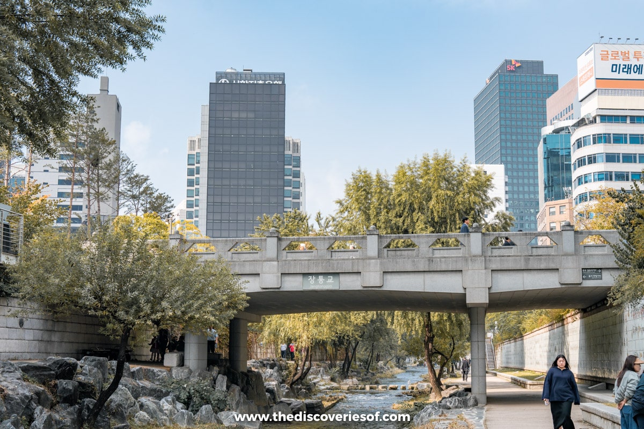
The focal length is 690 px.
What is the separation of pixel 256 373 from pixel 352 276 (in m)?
11.6

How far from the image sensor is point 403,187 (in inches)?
1362

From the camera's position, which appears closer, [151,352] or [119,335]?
[119,335]

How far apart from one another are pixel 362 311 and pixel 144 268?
16.7 m

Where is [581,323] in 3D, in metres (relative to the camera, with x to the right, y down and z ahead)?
(12.84, 5.41, 34.16)

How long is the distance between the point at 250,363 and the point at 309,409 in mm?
14178

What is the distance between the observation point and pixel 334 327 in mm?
39062

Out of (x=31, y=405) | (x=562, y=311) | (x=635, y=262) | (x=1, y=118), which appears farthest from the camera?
(x=562, y=311)

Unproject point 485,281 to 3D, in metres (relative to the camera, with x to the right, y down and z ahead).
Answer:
(5.98, 2.46, 25.25)

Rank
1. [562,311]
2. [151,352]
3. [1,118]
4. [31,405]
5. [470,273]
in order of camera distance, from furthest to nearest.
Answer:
1. [562,311]
2. [151,352]
3. [470,273]
4. [31,405]
5. [1,118]

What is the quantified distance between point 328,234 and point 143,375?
23.9 m

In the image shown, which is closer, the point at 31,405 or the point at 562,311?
the point at 31,405

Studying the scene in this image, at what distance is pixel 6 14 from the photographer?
43.4ft

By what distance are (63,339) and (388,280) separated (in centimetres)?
1198

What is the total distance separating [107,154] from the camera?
6469 centimetres

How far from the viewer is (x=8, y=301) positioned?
2153 centimetres

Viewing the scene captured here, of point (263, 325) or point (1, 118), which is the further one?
point (263, 325)

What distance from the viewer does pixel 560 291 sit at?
2620 cm

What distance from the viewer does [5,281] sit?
70.1ft

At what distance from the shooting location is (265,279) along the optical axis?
26.4 meters

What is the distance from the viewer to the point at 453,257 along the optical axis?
84.0 feet

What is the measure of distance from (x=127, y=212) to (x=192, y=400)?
55.2 m

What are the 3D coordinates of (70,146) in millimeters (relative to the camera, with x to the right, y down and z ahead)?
(-21999, -5987, 60375)
